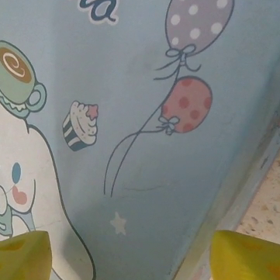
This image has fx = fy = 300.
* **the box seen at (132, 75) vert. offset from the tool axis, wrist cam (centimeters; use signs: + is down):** -5.1
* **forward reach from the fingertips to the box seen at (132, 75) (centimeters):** 0.9
